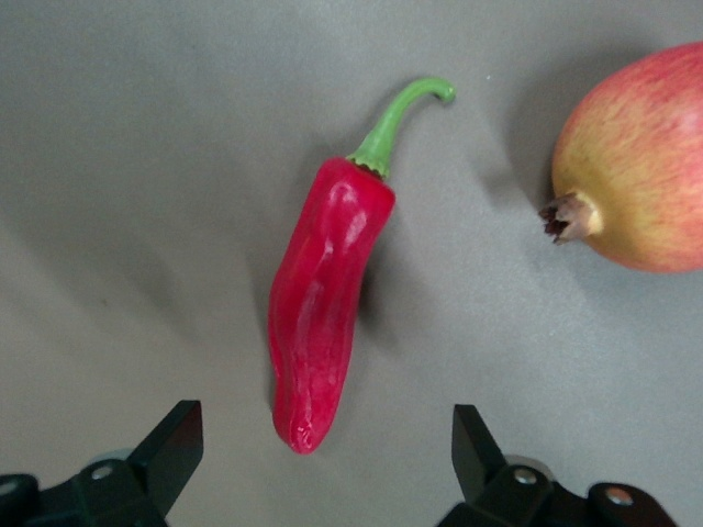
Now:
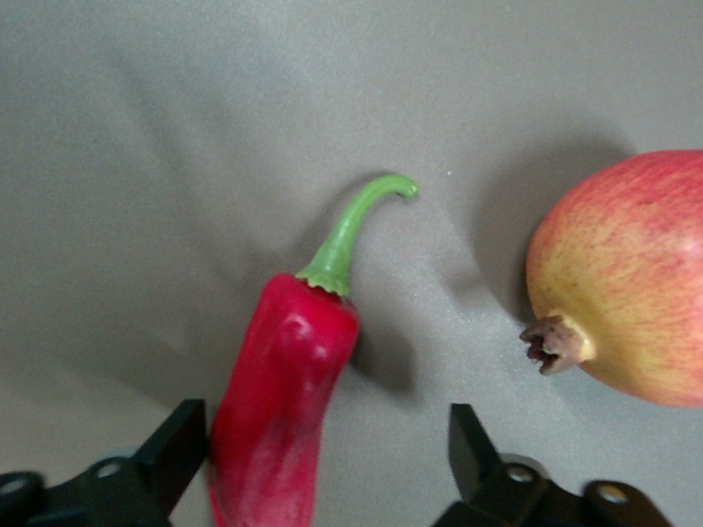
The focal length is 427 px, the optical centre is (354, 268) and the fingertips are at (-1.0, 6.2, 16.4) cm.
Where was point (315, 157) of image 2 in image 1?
[371, 62]
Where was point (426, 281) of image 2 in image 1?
[463, 176]
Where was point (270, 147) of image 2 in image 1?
[334, 53]
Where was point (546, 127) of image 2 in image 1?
[581, 33]
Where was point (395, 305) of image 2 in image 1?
[433, 197]
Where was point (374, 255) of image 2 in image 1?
[414, 150]
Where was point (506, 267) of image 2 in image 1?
[537, 166]
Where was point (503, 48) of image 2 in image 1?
out of view
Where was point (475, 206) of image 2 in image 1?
[510, 109]
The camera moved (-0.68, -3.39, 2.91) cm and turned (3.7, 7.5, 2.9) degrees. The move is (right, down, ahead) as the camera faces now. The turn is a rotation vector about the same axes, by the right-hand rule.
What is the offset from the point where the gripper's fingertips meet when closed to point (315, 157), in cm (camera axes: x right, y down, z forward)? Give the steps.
In image 1: (371, 62)
Lens distortion: small
Corrected for the turn = (371, 62) rotated by (-3.7, -7.5, -2.9) degrees = (306, 95)
Parallax in y = 95 - 157 = -62 px
Pixels from centre = 95 - 268 = -173 px
Depth = (focal length * move down - pixels from centre * move ahead) / parallax = (427 * (-3.39) - (-173) * 2.91) / (-62) = (-1447.53 - (-503.43)) / (-62) = -944.1 / (-62) = 15.2 cm
Right of the camera = (x - centre x) * depth / focal length = (315 - 354) * 15.2 / 427 = -1.4 cm
Down from the camera = (y - centre y) * depth / focal length = (157 - 268) * 15.2 / 427 = -4.0 cm
From the fingertips = (right, down, depth) - fingertips = (-1.4, -4.0, 15.2) - (-1.0, 6.2, 16.4) = (-0.4, -10.2, -1.2) cm
Would closing now pinch that exact spot? no
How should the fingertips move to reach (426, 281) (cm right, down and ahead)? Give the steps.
In image 1: (463, 176)
Lens distortion: small
Corrected for the turn = (463, 176) rotated by (-3.7, -7.5, -2.9) degrees = (400, 203)
Parallax in y = 203 - 281 = -78 px
Pixels from centre = 203 - 268 = -65 px
Depth = (focal length * move down - pixels from centre * move ahead) / parallax = (427 * (-3.39) - (-65) * 2.91) / (-78) = (-1447.53 - (-189.15)) / (-78) = -1258.38 / (-78) = 16.1 cm
Right of the camera = (x - centre x) * depth / focal length = (426 - 354) * 16.1 / 427 = 2.7 cm
Down from the camera = (y - centre y) * depth / focal length = (281 - 268) * 16.1 / 427 = 0.5 cm
From the fingertips = (right, down, depth) - fingertips = (2.7, 0.5, 16.1) - (-1.0, 6.2, 16.4) = (3.7, -5.7, -0.3) cm
Would closing now pinch that exact spot? no
